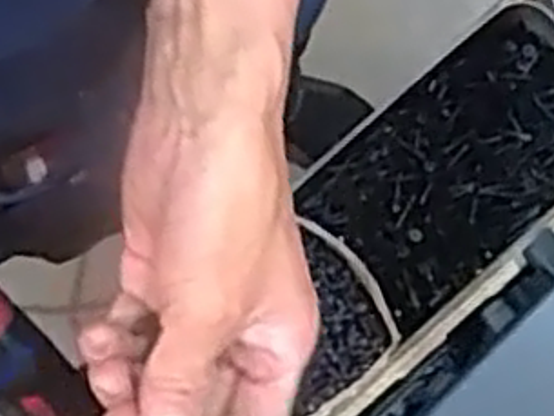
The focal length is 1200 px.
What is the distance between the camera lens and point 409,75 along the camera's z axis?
146.4 centimetres

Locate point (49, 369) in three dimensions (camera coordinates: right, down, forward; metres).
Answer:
(-0.143, 0.102, 0.785)

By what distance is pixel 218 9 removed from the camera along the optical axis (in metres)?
0.433

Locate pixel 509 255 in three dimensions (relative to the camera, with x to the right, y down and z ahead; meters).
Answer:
(0.150, 0.031, 0.766)

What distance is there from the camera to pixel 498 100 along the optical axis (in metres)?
0.822

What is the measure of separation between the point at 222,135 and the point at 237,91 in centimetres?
1.7

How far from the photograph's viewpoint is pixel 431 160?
2.652ft

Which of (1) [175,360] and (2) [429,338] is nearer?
(1) [175,360]

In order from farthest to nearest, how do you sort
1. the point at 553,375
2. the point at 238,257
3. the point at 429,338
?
the point at 429,338, the point at 553,375, the point at 238,257

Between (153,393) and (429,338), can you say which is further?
(429,338)

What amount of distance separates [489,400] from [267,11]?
0.187 metres

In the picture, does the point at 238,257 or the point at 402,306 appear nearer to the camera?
the point at 238,257

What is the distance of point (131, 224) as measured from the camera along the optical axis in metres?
0.467

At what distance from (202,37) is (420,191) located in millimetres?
391

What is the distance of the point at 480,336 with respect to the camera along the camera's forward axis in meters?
0.823

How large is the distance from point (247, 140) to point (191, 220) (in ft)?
0.113

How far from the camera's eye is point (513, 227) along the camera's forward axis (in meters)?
0.809

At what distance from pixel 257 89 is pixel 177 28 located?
0.040m

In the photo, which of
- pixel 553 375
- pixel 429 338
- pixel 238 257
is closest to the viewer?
pixel 238 257

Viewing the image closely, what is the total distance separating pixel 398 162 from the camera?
2.630ft

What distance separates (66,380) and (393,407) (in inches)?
8.73

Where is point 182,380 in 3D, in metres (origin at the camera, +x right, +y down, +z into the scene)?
(-0.034, 0.062, 0.442)

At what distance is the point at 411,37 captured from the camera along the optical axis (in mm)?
1470
